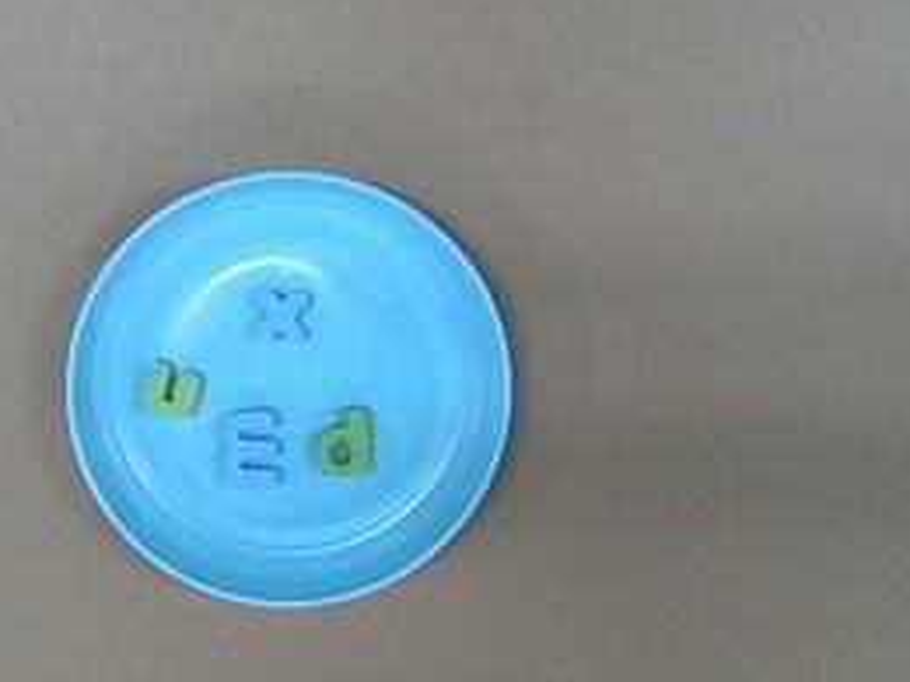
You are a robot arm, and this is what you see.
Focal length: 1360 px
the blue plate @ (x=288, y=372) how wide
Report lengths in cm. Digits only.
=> 19.9
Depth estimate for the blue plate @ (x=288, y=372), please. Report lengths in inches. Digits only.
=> 24.7
